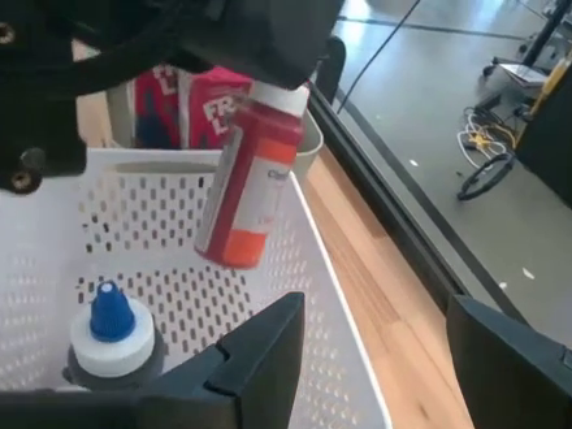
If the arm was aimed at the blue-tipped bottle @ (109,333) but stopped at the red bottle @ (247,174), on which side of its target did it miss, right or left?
right

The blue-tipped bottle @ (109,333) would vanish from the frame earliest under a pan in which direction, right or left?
right

